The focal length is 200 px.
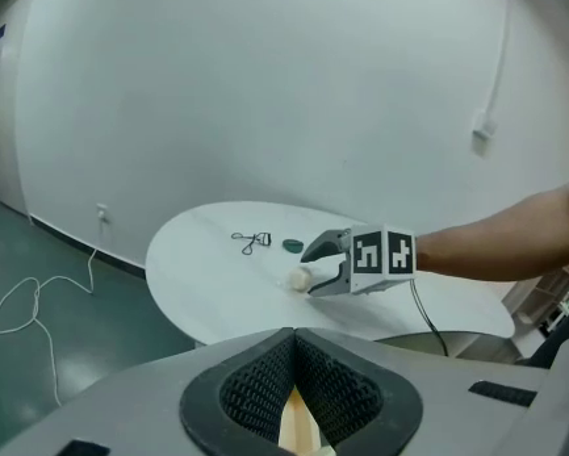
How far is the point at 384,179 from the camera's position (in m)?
0.745

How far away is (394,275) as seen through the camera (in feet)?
0.708

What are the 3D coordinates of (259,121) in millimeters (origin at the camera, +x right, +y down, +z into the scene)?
(-97, -410, 711)

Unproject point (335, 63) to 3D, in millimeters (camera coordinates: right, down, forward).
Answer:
(182, -595, 587)

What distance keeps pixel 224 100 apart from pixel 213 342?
80.5 centimetres

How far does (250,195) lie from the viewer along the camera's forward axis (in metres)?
0.838

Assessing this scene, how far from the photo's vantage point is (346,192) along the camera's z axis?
30.95 inches

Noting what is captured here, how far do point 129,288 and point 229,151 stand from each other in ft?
3.555

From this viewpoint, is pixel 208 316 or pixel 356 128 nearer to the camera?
pixel 208 316

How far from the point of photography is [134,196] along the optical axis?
2.993ft

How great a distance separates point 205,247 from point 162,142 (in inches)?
26.28

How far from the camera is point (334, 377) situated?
6.7cm

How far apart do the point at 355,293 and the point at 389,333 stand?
183 mm

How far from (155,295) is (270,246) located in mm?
287

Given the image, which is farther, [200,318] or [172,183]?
[172,183]

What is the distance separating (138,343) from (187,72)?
51.34 inches

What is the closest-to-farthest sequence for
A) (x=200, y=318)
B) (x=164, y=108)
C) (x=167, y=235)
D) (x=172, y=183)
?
(x=200, y=318)
(x=167, y=235)
(x=164, y=108)
(x=172, y=183)

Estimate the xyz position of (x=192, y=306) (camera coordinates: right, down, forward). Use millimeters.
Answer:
(-150, 128, 295)

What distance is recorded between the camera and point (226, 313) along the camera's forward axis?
0.998 ft

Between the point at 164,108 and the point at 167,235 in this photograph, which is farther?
the point at 164,108

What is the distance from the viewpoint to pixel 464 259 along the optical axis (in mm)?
230

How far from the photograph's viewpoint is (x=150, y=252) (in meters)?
0.366

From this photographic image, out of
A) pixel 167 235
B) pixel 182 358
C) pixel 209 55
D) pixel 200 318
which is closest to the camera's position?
pixel 182 358
